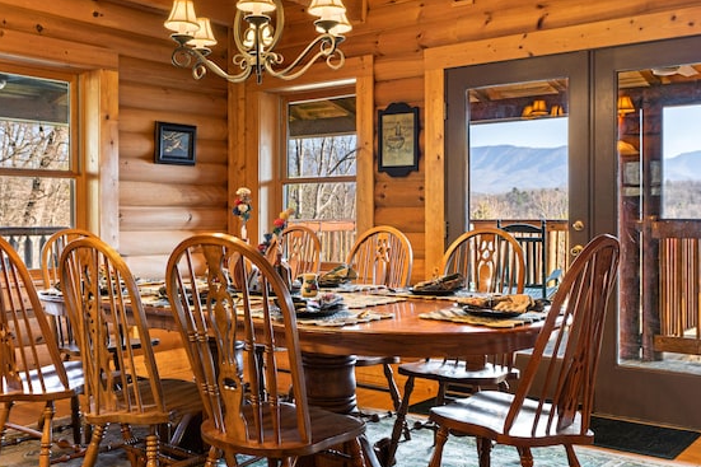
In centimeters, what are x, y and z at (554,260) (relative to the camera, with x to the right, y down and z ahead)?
(112, 15, 431)

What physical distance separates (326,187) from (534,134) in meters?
1.68

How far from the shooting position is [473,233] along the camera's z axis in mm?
3583

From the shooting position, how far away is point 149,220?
532 cm

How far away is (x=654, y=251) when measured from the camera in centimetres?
404

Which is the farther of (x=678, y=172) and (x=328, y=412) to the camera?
(x=678, y=172)

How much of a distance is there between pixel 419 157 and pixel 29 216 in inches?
95.5

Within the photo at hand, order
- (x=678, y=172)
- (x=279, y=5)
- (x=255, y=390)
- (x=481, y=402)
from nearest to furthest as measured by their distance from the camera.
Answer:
(x=255, y=390) < (x=481, y=402) < (x=279, y=5) < (x=678, y=172)

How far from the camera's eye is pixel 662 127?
398 cm

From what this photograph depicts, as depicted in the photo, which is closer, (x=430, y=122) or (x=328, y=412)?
(x=328, y=412)

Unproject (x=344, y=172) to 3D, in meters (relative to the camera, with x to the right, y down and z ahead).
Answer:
(-0.04, -0.43, 5.42)

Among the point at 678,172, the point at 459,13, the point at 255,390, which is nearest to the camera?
the point at 255,390

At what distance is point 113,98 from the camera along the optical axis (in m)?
4.91

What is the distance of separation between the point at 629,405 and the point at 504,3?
92.1 inches

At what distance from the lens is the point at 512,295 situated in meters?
2.65

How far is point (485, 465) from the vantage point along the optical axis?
2619 millimetres

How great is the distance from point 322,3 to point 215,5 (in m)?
2.59

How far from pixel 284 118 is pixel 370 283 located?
6.79 feet

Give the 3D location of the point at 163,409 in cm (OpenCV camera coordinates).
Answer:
(-60, 56, 247)

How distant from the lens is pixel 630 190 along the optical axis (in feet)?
13.4

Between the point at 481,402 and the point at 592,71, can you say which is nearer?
the point at 481,402

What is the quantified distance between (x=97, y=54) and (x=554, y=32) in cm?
276

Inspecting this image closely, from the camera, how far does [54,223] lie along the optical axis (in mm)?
4791
